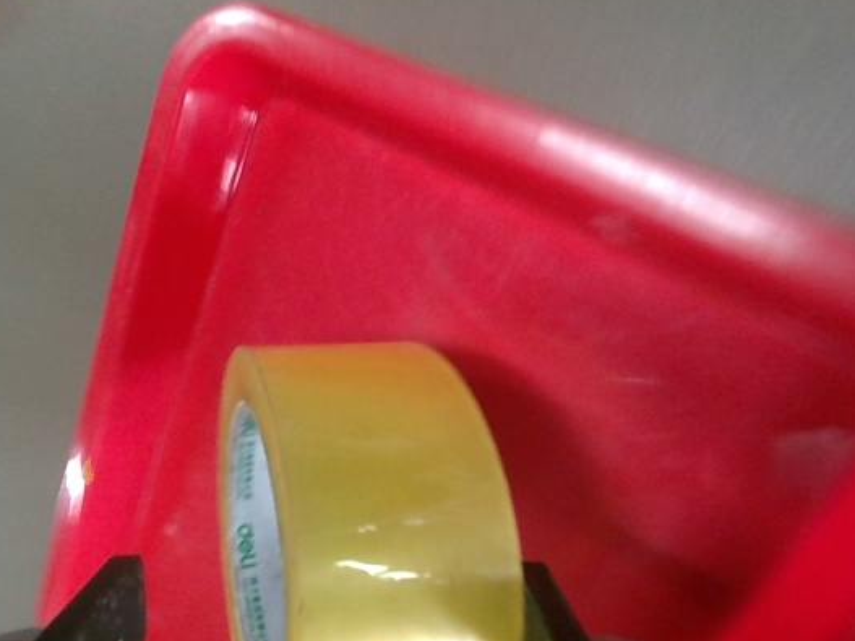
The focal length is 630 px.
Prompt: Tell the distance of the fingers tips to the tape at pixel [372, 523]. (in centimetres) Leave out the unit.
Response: 4.7

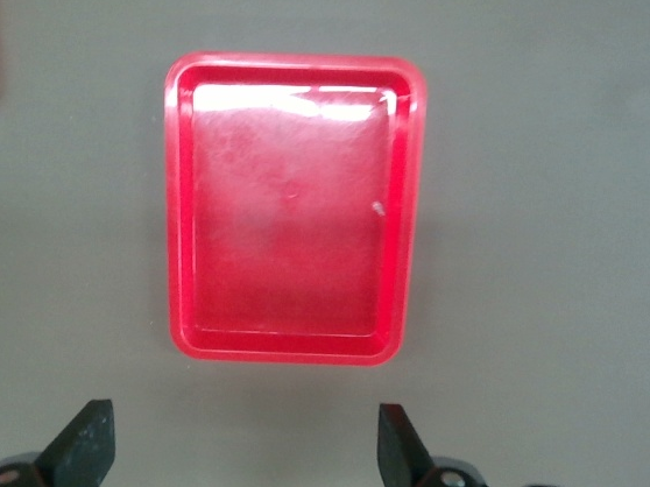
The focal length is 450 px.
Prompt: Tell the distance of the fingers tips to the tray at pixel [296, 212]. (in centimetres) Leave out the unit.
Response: 36.1

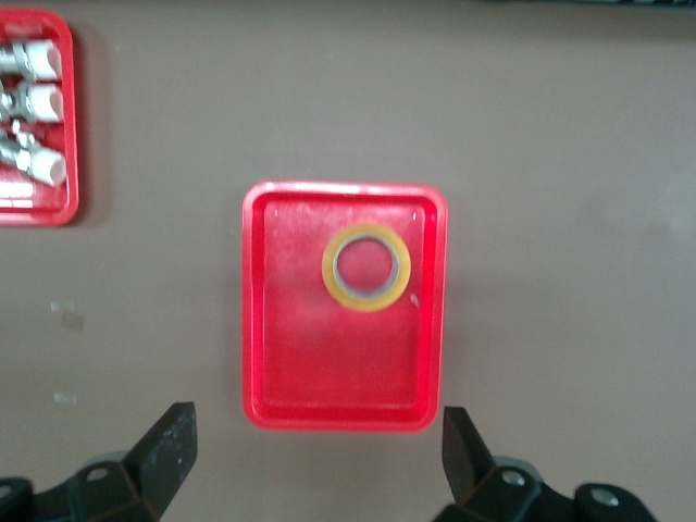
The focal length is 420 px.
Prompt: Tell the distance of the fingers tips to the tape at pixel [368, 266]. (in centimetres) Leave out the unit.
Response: 41.8

